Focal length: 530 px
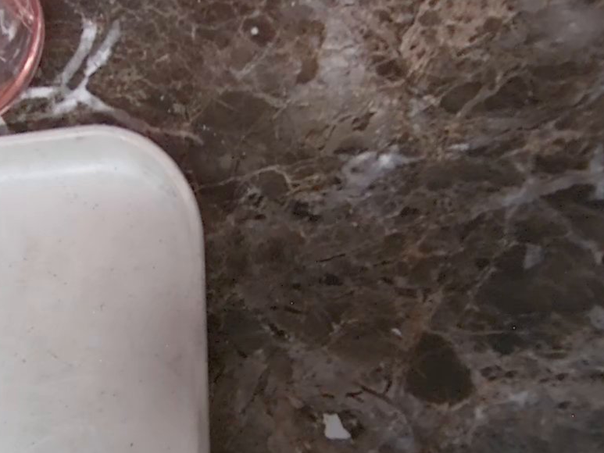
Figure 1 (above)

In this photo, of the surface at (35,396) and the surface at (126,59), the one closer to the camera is the surface at (35,396).
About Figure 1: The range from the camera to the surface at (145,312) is 0.149 metres.
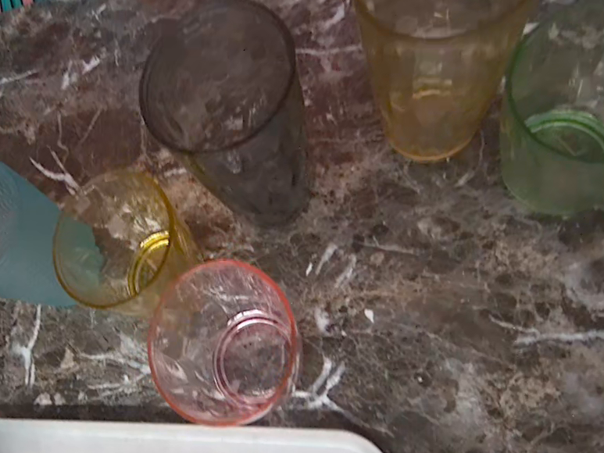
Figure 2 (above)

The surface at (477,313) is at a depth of 0.351 metres.
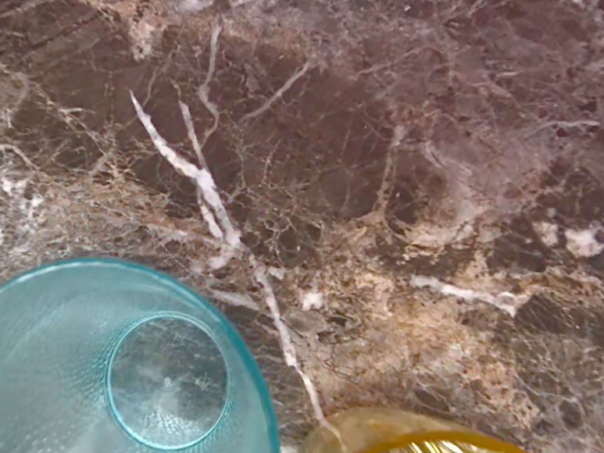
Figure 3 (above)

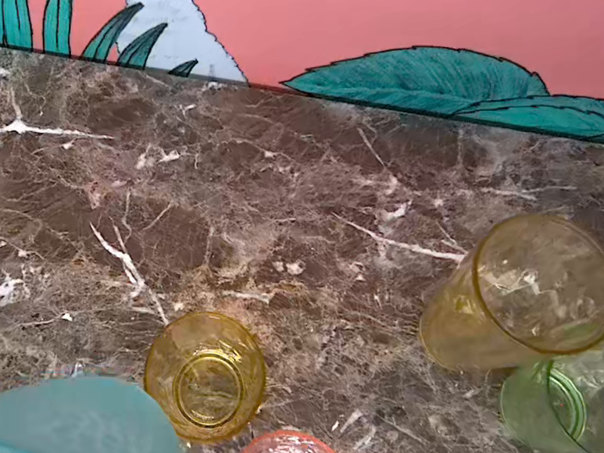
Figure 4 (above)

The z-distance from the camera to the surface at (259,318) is 0.460 metres.
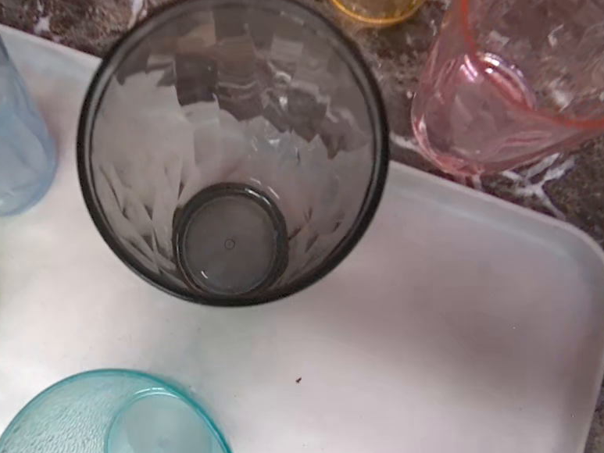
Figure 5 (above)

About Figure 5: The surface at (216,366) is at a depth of 0.262 metres.
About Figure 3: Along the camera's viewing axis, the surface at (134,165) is 0.222 metres out.
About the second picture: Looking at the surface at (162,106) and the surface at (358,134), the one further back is the surface at (358,134).
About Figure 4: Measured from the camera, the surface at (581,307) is 0.360 metres away.
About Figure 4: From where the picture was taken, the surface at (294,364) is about 0.449 metres away.
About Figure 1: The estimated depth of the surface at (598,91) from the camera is 0.163 metres.
